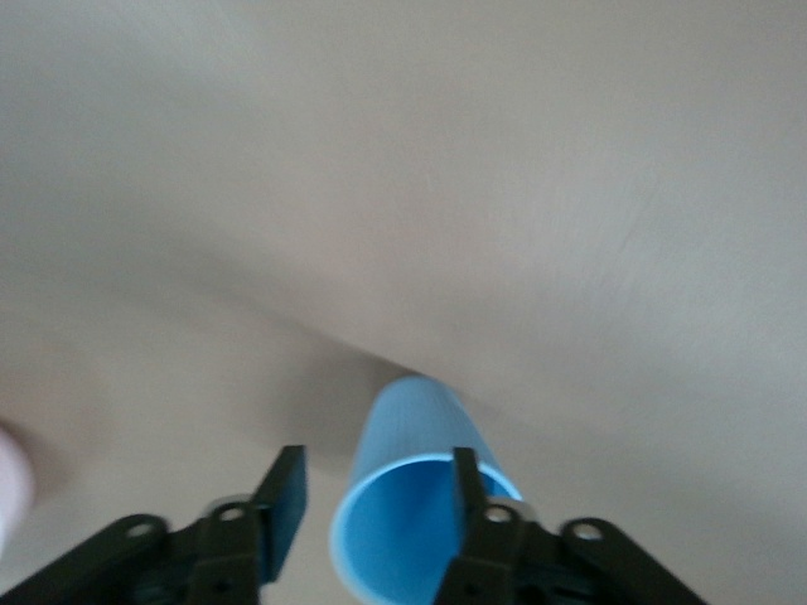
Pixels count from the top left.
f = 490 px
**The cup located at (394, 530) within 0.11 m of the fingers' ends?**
Yes.

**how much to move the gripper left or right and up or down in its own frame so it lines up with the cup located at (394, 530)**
Right: 0.004 m; down: 0.053 m.

